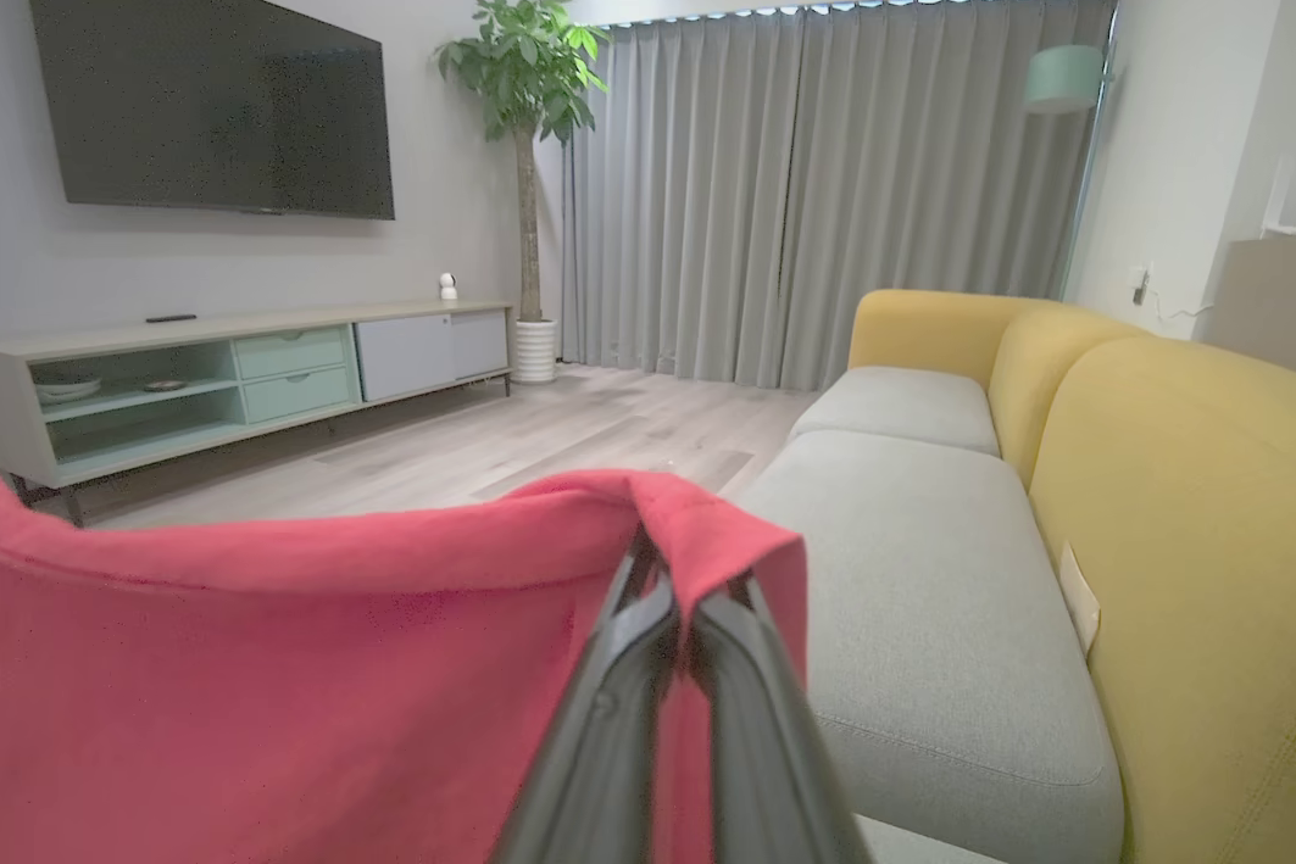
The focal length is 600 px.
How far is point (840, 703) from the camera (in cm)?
64.2
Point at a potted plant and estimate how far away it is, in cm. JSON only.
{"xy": [526, 60], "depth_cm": 286.8}
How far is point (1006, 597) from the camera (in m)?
0.831
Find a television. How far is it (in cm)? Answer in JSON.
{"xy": [215, 110], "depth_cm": 194.7}
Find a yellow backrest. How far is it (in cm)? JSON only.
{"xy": [1262, 534], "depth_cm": 49.6}
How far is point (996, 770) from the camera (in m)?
0.580
